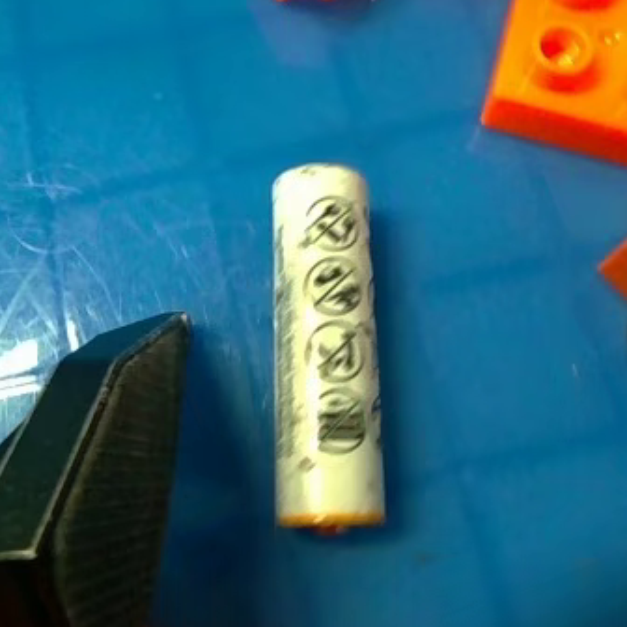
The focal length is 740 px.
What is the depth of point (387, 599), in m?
0.10
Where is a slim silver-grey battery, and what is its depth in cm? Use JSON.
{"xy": [329, 372], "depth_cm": 9.5}
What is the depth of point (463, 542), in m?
0.10
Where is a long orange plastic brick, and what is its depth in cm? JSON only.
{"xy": [601, 64], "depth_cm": 11.3}
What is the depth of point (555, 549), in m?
0.10
